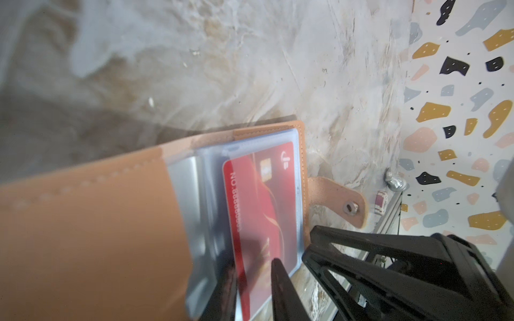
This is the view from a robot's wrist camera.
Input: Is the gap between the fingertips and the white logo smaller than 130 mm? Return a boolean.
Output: True
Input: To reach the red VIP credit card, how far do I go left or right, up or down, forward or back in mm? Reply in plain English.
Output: To get to the red VIP credit card: 3 mm to the right, 42 mm up and 20 mm forward.
